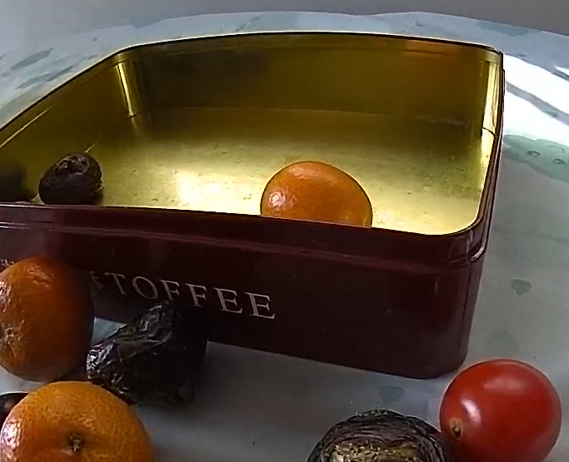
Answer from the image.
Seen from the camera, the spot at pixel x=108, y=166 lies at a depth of 28.7 cm.
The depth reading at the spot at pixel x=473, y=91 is 25.4 cm.
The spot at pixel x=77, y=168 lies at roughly 24.7 cm from the camera.
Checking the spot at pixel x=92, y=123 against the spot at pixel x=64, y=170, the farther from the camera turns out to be the spot at pixel x=92, y=123.
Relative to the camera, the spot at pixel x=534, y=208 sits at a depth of 20.4 cm.
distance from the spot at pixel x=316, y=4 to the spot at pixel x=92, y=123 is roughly 43.5 cm
